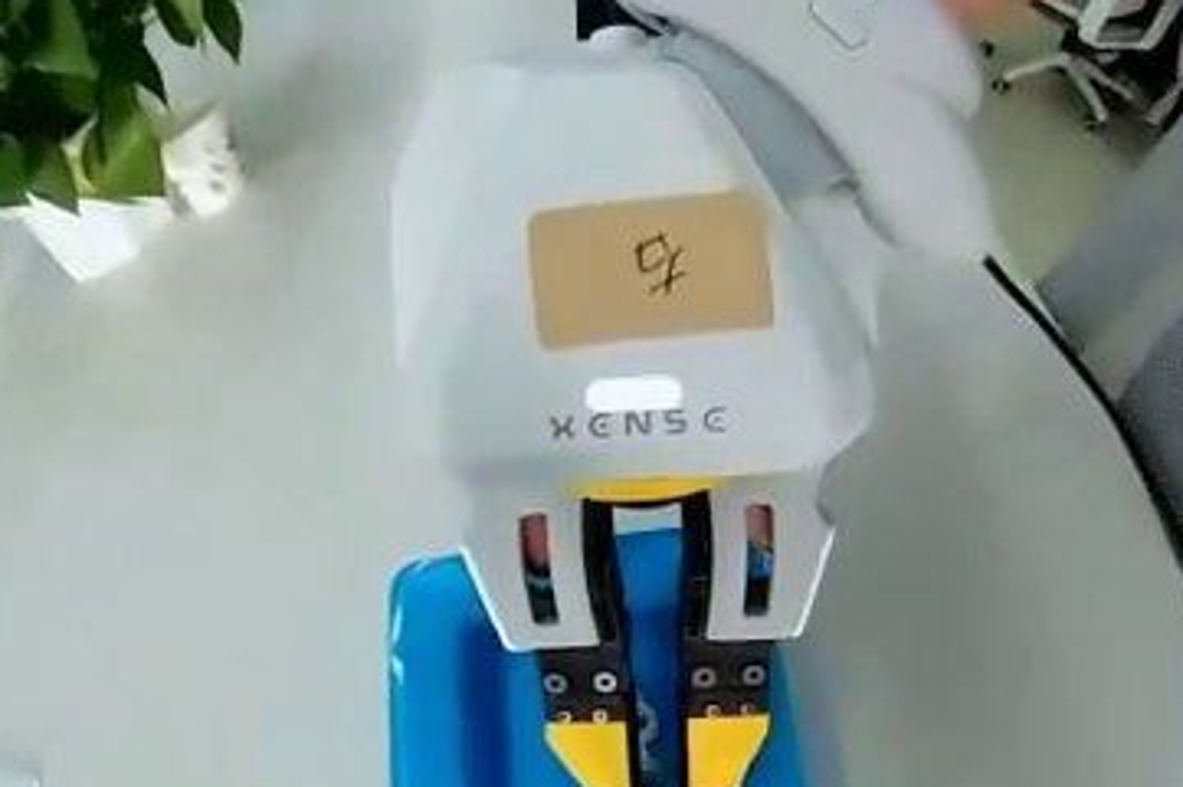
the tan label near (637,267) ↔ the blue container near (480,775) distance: 21.2 cm
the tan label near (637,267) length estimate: 2.4 cm
